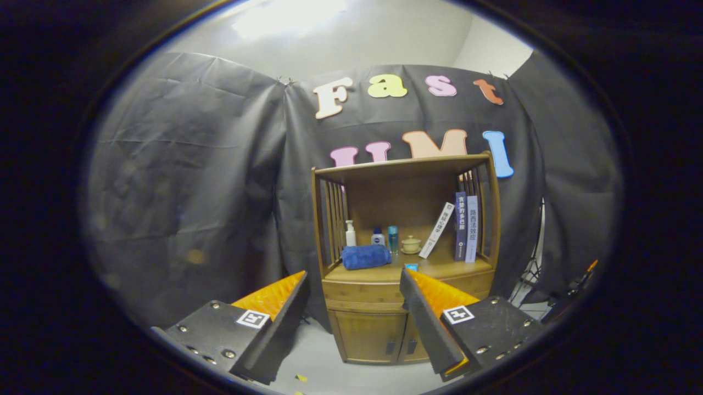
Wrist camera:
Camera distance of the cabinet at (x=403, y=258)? 68.2 cm
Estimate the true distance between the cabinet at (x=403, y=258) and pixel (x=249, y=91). 134.1 cm
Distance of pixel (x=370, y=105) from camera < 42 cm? No
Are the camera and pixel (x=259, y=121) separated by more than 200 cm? No
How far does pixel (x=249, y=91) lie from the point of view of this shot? 73.5 cm
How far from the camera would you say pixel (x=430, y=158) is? 47.4 cm
